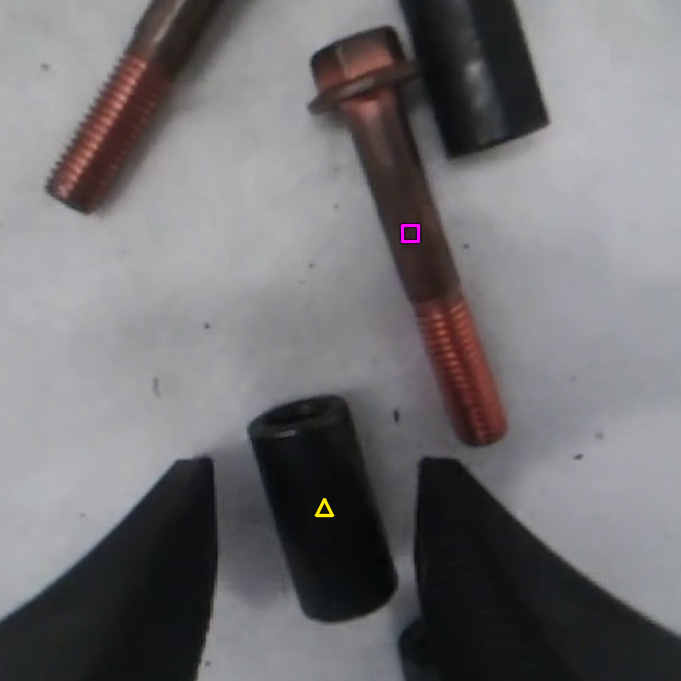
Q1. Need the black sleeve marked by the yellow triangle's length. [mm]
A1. 36

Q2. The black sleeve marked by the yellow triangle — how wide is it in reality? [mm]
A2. 16

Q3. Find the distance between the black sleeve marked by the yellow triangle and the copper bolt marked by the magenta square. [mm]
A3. 46

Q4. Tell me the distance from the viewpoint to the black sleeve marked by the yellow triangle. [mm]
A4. 113

